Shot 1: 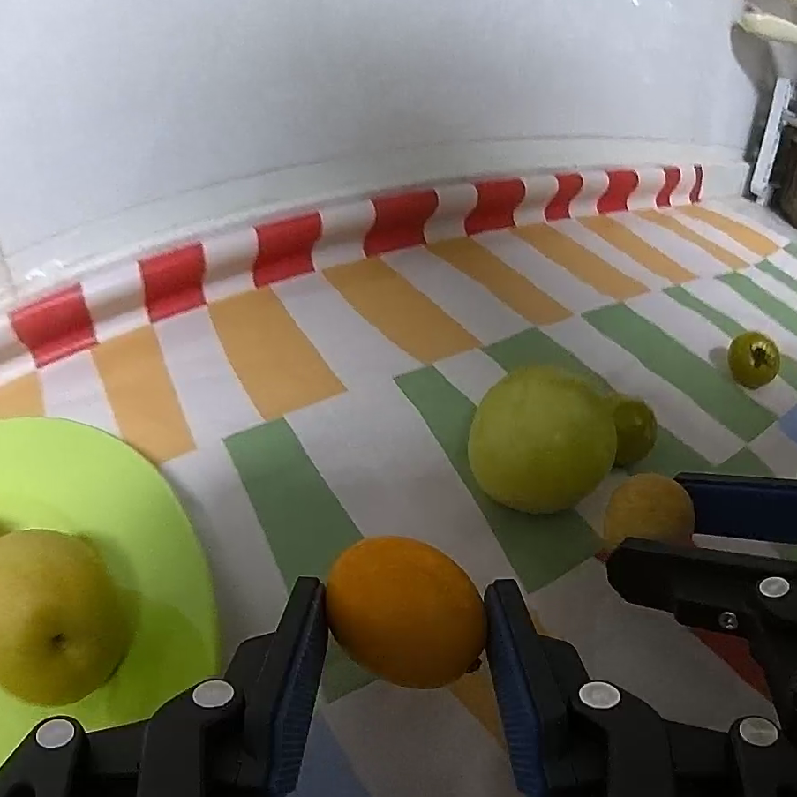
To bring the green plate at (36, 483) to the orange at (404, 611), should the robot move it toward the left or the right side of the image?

right

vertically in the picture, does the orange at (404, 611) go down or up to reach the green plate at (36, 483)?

up

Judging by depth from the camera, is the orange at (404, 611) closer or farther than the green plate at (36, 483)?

closer

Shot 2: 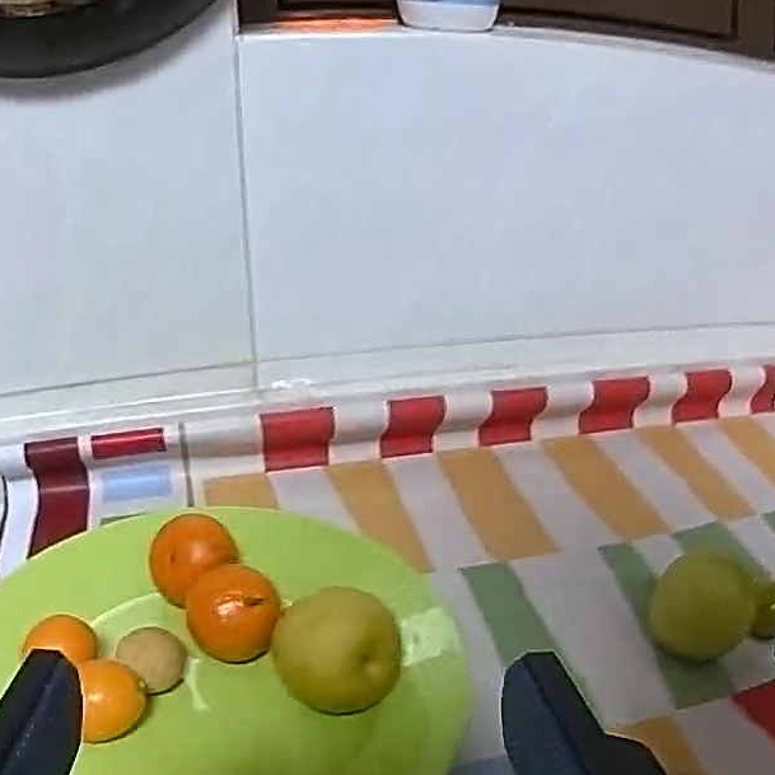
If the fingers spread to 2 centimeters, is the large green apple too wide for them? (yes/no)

yes

